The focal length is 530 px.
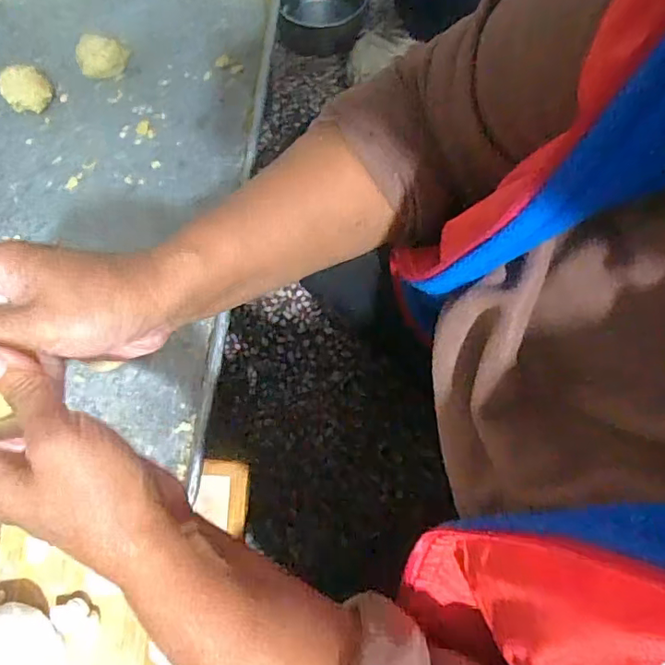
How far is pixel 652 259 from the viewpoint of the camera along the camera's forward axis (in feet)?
0.669

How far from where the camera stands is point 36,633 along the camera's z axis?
38.9cm

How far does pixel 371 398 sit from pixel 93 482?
0.548 metres

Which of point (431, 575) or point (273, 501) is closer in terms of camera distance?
point (431, 575)

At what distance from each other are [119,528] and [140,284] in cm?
10.9

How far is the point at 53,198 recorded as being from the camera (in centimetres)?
50.0

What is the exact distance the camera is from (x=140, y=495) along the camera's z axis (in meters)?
0.218

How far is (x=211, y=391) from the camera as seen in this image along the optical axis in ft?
1.354

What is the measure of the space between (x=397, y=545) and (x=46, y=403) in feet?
1.827

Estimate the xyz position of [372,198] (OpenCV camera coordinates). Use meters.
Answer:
(0.020, -0.078, 0.304)

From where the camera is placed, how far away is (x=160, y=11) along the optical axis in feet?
1.825

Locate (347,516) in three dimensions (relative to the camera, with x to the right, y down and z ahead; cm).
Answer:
(1.1, 23.0, 69.9)

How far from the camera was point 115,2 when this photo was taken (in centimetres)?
55.7

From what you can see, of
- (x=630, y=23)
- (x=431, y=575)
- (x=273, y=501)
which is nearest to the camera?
(x=630, y=23)

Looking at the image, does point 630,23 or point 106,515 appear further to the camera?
point 106,515

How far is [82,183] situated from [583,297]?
46.9 cm

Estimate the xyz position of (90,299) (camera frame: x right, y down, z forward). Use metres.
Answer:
(-0.115, -0.016, 0.235)

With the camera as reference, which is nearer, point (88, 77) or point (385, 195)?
point (385, 195)

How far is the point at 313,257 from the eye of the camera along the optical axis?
31.4cm

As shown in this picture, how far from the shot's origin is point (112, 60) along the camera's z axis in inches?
19.99

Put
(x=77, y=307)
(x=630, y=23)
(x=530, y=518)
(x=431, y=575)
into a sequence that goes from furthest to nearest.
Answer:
(x=431, y=575), (x=77, y=307), (x=530, y=518), (x=630, y=23)

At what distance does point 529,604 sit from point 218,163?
45.3cm

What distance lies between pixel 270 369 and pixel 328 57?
0.580 m
